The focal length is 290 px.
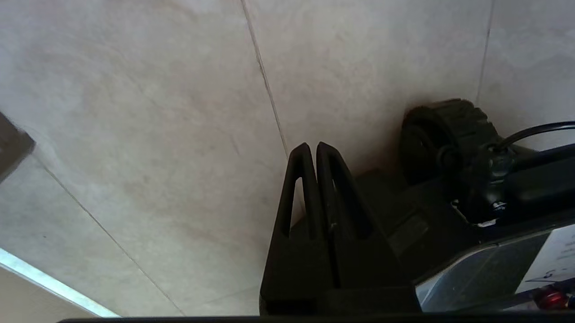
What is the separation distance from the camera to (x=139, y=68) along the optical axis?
0.344 meters

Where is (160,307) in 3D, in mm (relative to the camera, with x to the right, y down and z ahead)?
(-257, 288, 587)

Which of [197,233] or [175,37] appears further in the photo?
[197,233]

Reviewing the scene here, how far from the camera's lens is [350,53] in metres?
0.382

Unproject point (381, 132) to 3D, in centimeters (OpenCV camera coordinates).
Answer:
(14.1, -4.9, 45.0)

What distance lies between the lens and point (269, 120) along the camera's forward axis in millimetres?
411

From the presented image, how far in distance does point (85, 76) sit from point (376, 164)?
411mm

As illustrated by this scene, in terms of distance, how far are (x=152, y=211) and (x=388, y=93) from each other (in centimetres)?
39.9

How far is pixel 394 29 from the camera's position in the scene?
37.8cm

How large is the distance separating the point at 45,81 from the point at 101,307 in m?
0.440

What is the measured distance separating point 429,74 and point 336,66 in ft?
0.462

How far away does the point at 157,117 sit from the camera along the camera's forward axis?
1.249 ft

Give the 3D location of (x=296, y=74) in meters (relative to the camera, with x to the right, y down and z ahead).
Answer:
(0.010, -0.116, 0.383)

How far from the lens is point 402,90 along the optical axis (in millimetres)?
422

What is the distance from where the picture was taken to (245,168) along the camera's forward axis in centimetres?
44.3

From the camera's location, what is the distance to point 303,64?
14.87 inches

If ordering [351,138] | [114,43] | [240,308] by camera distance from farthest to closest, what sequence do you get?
[240,308] → [351,138] → [114,43]

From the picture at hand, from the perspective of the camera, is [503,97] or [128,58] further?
[503,97]

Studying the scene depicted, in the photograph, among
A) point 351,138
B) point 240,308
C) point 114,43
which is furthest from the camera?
point 240,308

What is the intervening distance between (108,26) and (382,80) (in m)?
0.338

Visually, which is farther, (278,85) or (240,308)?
(240,308)

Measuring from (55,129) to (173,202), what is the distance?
0.178m

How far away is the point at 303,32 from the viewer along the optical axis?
1.174 feet
